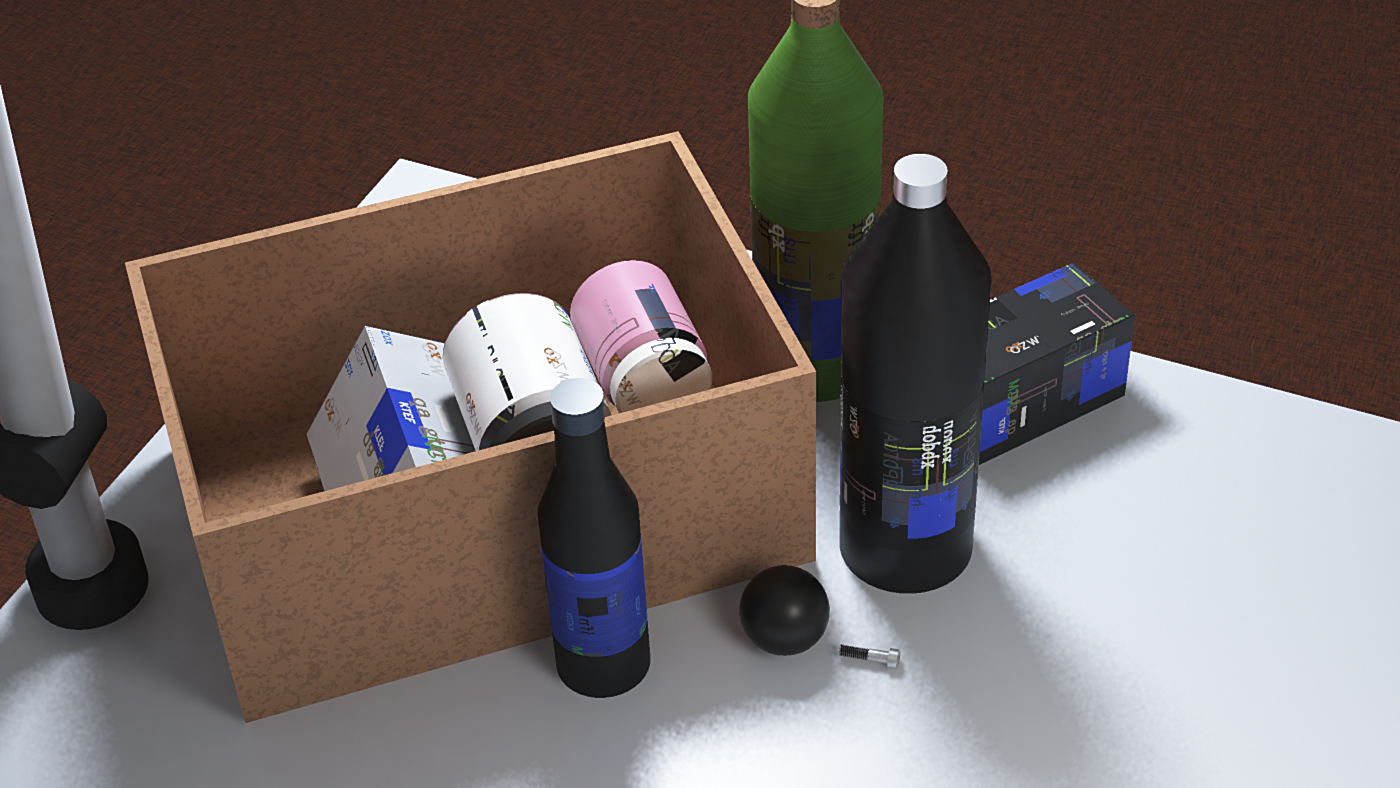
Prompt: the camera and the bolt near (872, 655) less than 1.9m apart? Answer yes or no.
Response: Yes.

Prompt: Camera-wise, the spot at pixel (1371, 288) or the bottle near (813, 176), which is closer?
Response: The bottle near (813, 176).

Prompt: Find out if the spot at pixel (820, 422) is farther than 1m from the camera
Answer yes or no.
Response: Yes.

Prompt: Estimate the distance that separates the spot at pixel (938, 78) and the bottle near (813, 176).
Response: 1.62m.

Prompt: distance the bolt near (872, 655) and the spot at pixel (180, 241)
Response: 1.66m.

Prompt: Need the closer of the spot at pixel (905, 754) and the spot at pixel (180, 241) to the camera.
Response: The spot at pixel (905, 754).

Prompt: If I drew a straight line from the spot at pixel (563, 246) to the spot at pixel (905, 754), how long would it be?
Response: 0.44m.

